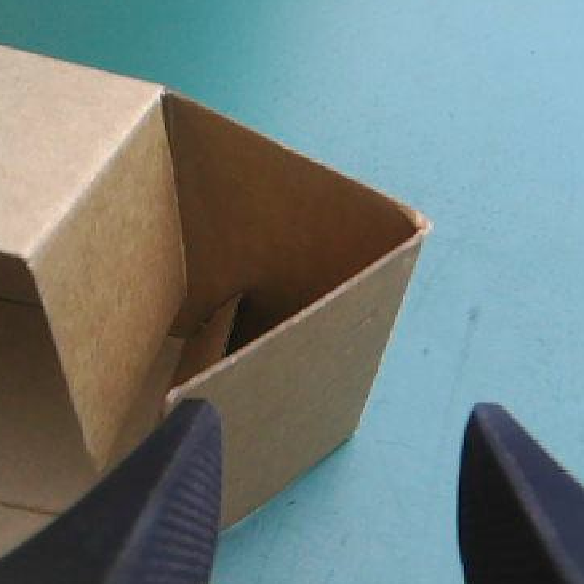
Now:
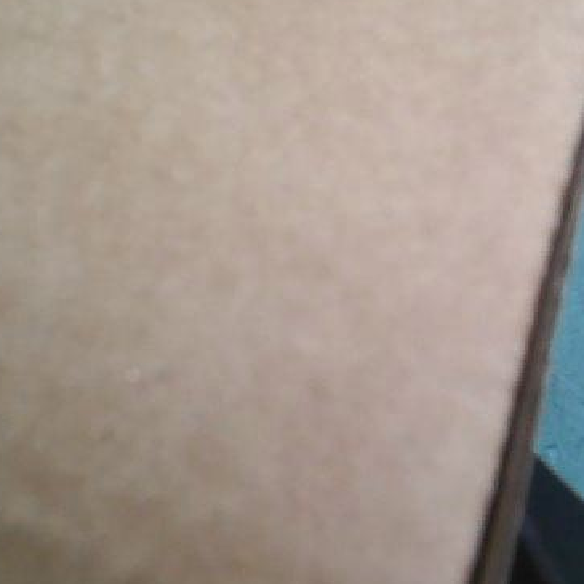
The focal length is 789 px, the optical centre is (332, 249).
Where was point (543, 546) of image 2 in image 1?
on the gripper
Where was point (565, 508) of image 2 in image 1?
on the gripper
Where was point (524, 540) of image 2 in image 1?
on the gripper
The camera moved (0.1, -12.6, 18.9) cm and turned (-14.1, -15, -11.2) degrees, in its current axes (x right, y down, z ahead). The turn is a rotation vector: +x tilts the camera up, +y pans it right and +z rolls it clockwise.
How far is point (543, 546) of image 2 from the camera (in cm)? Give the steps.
Match in image 1: it moves with the camera, so can't triangulate
Depth by eye ≈ 8.1 cm
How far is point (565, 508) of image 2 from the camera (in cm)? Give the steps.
Match in image 1: it moves with the camera, so can't triangulate
Depth by eye ≈ 9.1 cm
